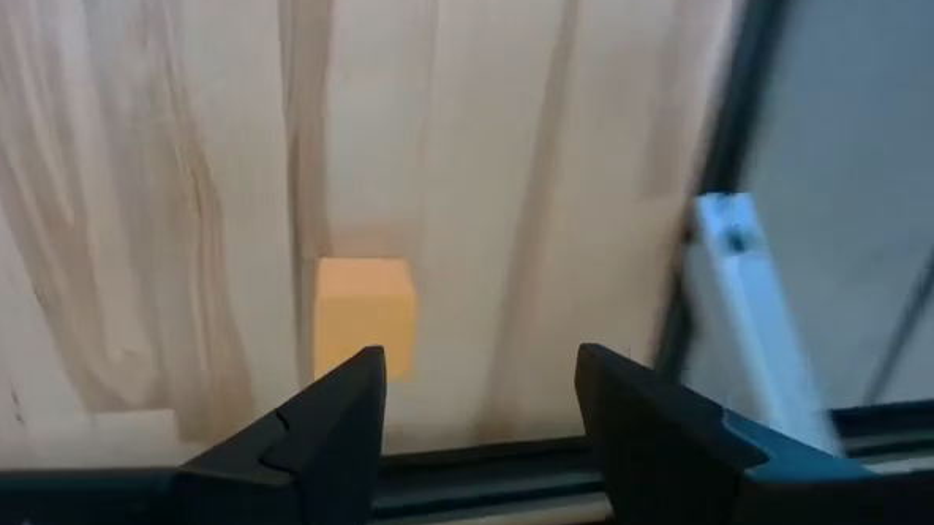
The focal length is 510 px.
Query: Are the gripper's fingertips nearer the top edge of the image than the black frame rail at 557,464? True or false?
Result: true
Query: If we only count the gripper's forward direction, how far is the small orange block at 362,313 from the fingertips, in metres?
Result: 0.043 m
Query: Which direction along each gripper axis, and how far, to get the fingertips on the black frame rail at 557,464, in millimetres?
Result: right 42 mm, then down 92 mm, then forward 82 mm
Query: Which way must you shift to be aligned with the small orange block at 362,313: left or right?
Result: left
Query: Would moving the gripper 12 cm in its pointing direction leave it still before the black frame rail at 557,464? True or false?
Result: false
